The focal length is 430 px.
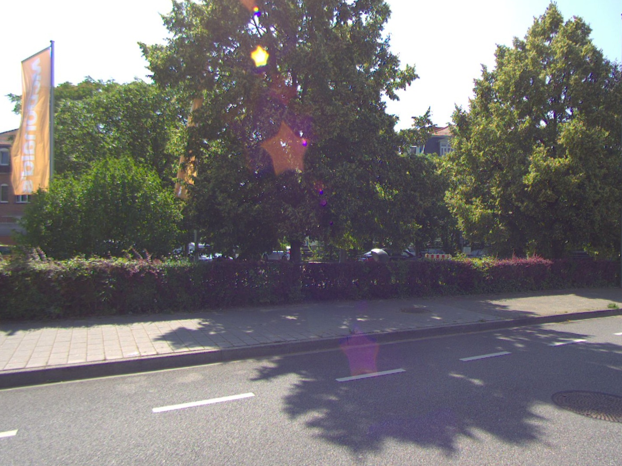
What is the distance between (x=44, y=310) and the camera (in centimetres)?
778

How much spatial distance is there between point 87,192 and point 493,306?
31.0ft

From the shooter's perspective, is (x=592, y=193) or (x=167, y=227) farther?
(x=592, y=193)

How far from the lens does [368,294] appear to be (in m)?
10.8

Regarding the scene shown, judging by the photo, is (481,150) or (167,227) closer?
(167,227)

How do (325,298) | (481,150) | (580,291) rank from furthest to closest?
1. (481,150)
2. (580,291)
3. (325,298)

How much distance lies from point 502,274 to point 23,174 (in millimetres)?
13523

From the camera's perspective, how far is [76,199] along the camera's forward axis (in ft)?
31.4

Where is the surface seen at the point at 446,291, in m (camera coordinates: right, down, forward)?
(3.82, 1.60, 11.90)

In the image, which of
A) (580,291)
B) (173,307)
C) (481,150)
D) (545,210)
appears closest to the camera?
(173,307)

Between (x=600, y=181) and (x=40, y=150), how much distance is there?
18.1 metres

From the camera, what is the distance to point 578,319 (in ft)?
29.4

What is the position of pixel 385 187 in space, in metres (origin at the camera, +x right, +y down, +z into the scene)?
(2.32, -1.35, 13.27)

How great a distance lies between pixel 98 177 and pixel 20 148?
3.11m

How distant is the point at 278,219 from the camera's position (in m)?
11.0

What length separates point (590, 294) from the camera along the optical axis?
12.4 meters

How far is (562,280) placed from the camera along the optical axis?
14549mm

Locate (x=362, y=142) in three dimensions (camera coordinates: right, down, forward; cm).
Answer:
(125, -209, 1039)

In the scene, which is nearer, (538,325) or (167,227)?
(538,325)

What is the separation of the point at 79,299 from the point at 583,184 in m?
15.5

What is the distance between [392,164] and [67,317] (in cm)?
827

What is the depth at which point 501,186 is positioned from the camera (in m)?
16.3

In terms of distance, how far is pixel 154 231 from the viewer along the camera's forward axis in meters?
9.83
